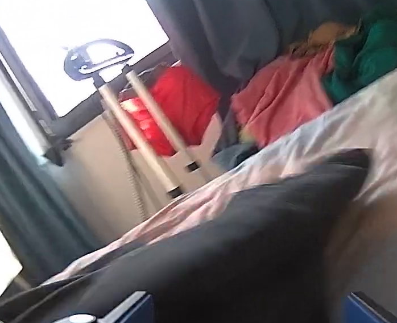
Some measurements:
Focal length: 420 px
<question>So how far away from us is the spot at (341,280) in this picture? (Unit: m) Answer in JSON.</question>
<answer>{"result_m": 0.34}</answer>
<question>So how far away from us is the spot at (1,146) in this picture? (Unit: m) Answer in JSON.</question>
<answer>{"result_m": 1.80}</answer>
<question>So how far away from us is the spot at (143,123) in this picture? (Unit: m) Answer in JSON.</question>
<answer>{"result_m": 1.47}</answer>
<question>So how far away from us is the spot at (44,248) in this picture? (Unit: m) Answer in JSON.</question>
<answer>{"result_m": 1.87}</answer>
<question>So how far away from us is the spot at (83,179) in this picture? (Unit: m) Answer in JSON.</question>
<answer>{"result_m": 1.92}</answer>
